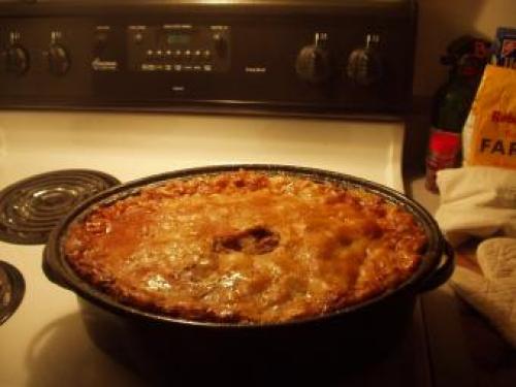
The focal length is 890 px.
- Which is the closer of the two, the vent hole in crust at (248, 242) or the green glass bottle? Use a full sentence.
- Of the two, the vent hole in crust at (248, 242) and the green glass bottle, the one nearest the camera is the vent hole in crust.
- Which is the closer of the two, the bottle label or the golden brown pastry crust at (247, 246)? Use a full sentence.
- Of the two, the bottle label and the golden brown pastry crust at (247, 246), the one nearest the camera is the golden brown pastry crust.
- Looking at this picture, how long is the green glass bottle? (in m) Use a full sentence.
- The object referred to as the green glass bottle is roughly 0.23 m long.
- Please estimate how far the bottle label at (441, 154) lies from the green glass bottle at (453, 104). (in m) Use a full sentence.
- The 3D distance between the bottle label at (441, 154) and the green glass bottle at (453, 104) comes to 0.08 m.
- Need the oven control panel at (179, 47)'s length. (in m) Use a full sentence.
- The longest visible dimension of the oven control panel at (179, 47) is 0.15 m.
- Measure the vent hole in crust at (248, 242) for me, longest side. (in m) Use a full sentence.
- The true length of the vent hole in crust at (248, 242), not its pixel size, is 0.08 m.
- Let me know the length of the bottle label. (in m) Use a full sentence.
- The longest visible dimension of the bottle label is 0.09 m.
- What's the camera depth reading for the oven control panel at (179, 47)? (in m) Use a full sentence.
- From where the picture was taken, the oven control panel at (179, 47) is about 1.34 m away.
